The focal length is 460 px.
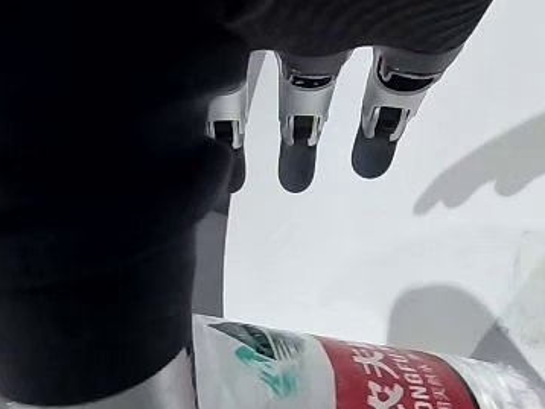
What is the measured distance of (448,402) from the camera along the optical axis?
0.384 ft

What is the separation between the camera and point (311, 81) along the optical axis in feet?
0.45

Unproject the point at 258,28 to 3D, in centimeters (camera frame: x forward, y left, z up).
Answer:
(6.9, 0.2, 2.5)

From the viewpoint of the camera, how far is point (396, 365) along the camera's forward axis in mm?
120

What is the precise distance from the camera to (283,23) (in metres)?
0.07

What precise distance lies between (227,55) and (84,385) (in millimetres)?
42

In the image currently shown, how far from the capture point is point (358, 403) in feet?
0.34

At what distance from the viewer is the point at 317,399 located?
101 millimetres

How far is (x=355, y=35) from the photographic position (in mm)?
76

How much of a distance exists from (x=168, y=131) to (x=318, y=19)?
0.03 meters

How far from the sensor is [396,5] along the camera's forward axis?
0.07m

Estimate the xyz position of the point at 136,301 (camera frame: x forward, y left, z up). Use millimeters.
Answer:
(51, 16, -11)

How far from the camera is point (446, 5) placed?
72 millimetres

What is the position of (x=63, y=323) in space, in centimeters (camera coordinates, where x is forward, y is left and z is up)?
(4.9, 2.3, -1.3)
